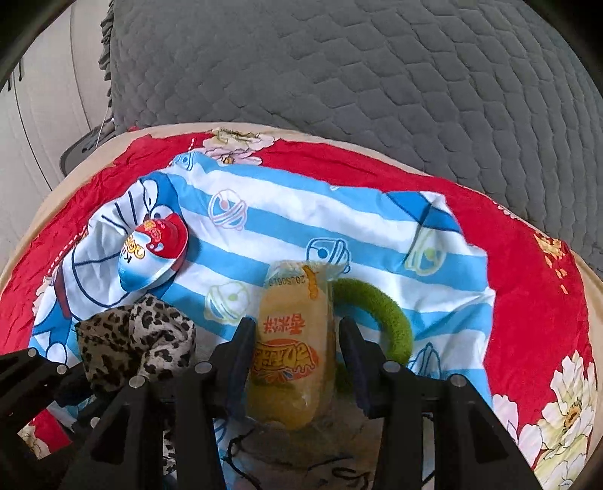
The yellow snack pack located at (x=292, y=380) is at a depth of 9.0 centimeters.
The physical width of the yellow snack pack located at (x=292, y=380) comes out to 3.7 centimeters.
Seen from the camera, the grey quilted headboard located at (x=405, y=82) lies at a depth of 23.8 centimeters.
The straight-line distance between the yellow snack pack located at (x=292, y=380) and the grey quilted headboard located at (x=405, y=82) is 38.7 centimeters.
